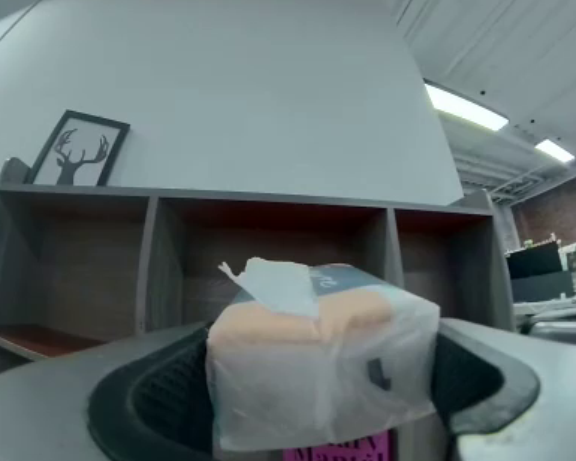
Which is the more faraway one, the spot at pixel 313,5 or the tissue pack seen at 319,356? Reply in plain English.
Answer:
From the camera's viewpoint, the farther of the spot at pixel 313,5 and the tissue pack seen at 319,356 is the spot at pixel 313,5.
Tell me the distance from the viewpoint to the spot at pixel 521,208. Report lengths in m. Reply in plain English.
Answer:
The z-distance from the camera to the spot at pixel 521,208 is 3.362 m.
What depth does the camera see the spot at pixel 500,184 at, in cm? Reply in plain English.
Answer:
The spot at pixel 500,184 appears at a camera distance of 310.9 cm.
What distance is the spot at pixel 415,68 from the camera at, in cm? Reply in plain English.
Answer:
In this image, the depth of the spot at pixel 415,68 is roughly 62.9 cm.
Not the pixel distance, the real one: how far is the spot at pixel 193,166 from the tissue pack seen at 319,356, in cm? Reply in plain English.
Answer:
The direct distance between the spot at pixel 193,166 and the tissue pack seen at 319,356 works out to 42.6 cm.
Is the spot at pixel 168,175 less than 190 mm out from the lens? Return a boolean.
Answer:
false
